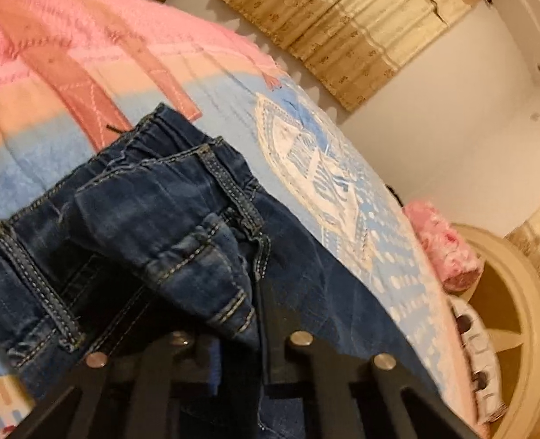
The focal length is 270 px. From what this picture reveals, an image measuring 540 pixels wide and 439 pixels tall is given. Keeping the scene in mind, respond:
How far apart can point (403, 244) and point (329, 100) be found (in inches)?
68.07

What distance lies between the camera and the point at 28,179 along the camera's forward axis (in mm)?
103

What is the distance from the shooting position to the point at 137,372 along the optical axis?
0.062 metres

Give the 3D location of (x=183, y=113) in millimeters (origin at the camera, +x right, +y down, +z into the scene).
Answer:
(-88, -110, 257)

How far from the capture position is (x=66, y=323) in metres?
0.085

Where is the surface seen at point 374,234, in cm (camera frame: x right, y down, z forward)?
(23.8, 3.3, 58.1)

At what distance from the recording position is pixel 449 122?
1.974 meters

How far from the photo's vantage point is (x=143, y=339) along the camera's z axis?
10.2 centimetres

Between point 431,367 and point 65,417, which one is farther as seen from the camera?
point 431,367

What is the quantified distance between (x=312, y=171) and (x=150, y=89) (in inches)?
12.71

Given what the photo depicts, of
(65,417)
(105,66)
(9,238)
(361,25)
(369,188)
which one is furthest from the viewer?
(361,25)

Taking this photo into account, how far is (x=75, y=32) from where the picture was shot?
0.530 ft

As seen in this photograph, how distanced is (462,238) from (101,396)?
1.686 meters

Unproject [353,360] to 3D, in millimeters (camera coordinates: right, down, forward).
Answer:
(26, 43, 73)

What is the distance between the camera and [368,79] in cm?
191.2

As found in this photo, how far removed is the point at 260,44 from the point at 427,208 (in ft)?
5.805

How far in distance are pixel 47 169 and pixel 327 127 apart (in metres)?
1.015

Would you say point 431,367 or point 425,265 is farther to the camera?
point 425,265

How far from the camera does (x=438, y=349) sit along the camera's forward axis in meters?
0.525

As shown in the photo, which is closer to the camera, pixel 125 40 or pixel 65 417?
pixel 65 417

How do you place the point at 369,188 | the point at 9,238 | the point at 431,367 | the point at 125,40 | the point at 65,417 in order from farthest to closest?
the point at 369,188
the point at 431,367
the point at 125,40
the point at 9,238
the point at 65,417

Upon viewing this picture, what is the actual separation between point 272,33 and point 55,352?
7.539ft

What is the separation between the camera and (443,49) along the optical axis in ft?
5.410
